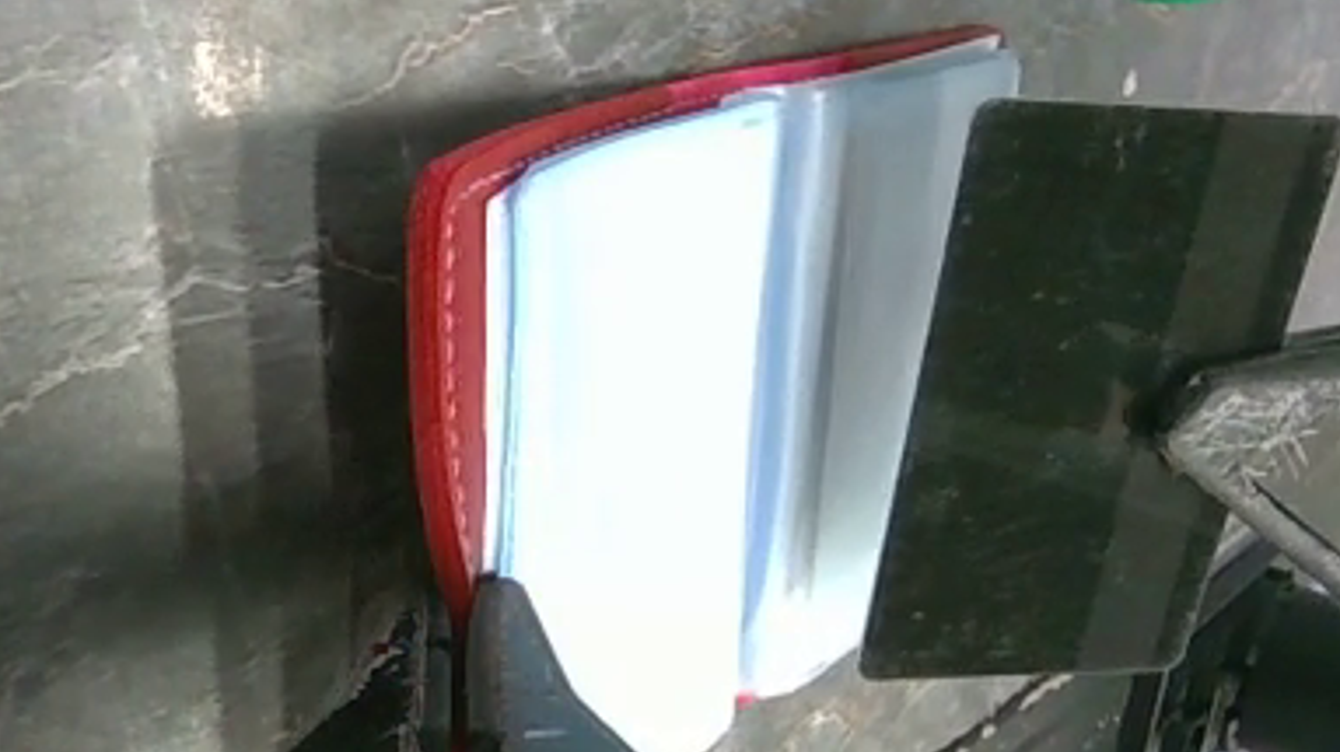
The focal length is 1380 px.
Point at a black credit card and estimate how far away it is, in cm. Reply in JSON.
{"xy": [1082, 386], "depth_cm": 18.9}
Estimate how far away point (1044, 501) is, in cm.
19.4
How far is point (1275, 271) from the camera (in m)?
0.185
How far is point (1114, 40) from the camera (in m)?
0.281
